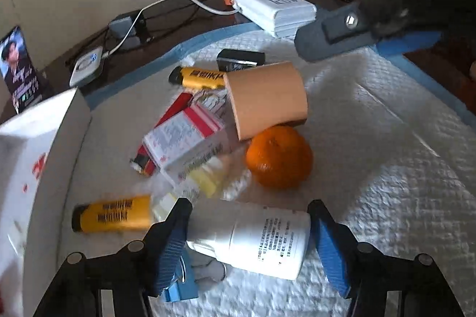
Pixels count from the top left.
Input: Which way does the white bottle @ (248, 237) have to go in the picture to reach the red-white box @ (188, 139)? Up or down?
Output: Up.
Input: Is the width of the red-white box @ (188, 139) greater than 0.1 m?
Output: No.
